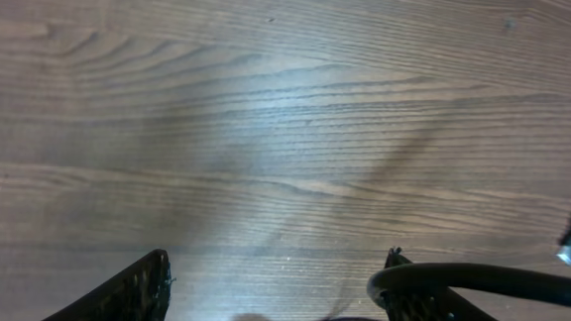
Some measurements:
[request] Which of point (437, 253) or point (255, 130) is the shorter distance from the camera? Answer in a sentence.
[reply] For point (437, 253) versus point (255, 130), closer to the camera is point (255, 130).
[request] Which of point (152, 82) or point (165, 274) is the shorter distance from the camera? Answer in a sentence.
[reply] For point (152, 82) versus point (165, 274), closer to the camera is point (165, 274).
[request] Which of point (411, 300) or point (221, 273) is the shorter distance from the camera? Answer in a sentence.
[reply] For point (411, 300) versus point (221, 273), closer to the camera is point (411, 300).
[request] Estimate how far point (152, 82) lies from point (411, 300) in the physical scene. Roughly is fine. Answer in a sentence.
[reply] Taking depth into account, point (411, 300) and point (152, 82) are 284 mm apart.
